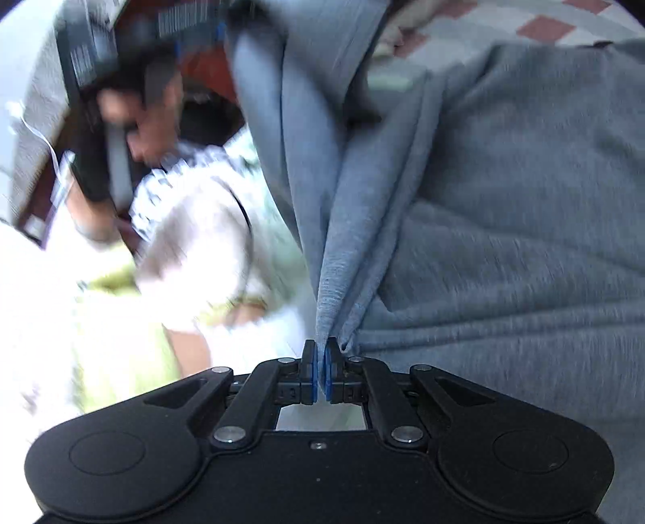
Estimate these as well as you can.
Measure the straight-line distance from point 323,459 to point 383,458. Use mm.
It's about 12 mm.

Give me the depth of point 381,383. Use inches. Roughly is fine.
3 in.

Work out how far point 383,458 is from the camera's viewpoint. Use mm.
48 mm or so.

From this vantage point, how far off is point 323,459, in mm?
Point 323,459 sits about 49 mm away.

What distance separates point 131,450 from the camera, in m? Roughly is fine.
0.04 m or so.

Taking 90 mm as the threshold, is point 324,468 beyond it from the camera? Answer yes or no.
no

